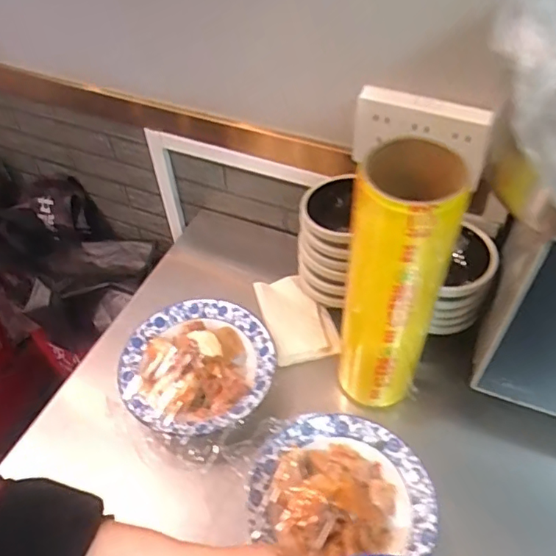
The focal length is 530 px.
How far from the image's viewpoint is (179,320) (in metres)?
0.640

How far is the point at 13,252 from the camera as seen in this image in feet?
3.042

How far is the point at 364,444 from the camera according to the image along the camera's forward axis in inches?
21.21

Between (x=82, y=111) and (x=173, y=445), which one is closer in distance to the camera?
(x=173, y=445)

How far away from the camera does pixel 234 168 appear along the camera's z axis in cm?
72.2

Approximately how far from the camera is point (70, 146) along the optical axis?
84.3cm

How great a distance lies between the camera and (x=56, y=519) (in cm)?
31.8

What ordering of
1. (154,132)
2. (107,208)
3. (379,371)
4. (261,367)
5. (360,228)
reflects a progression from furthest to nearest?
(107,208) → (154,132) → (261,367) → (379,371) → (360,228)

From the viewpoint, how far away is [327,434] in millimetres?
542

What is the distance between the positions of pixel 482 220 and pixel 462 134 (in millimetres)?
118

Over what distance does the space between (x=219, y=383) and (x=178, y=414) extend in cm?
5.3

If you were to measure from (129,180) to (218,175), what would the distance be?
7.28 inches

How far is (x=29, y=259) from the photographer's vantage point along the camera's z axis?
3.059ft

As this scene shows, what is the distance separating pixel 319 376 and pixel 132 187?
44.1 cm

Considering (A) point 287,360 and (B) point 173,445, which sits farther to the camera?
(A) point 287,360

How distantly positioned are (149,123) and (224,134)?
0.104 metres

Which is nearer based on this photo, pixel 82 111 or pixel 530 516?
pixel 530 516

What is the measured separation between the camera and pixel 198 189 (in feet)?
2.549

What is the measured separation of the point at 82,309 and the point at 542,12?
0.786m

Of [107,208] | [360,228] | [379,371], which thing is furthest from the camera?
[107,208]

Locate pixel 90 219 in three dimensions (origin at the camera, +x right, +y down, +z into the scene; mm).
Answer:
(-341, -106, 968)

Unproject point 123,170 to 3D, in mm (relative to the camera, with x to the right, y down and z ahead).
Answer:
(-242, -168, 838)

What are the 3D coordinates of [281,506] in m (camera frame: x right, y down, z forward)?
(0.003, 0.208, 0.487)
